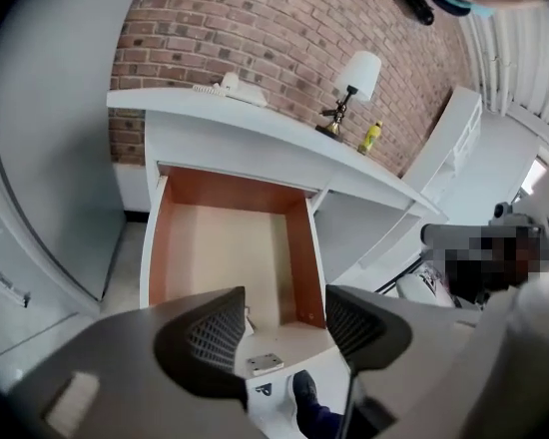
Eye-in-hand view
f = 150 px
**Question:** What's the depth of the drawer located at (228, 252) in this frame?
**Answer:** 0.316 meters

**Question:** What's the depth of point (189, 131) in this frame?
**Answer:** 0.167 meters

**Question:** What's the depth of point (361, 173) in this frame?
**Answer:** 0.294 meters

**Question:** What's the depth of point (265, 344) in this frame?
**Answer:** 0.206 meters

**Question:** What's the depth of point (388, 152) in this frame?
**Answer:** 0.994 meters

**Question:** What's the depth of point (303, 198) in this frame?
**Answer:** 0.333 meters

